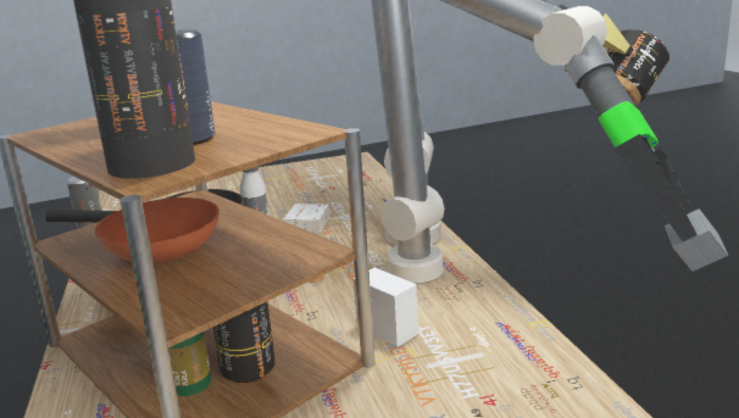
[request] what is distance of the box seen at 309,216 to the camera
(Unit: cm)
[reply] 126.2
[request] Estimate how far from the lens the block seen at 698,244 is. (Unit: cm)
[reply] 75.6
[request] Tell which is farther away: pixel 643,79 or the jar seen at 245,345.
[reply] pixel 643,79
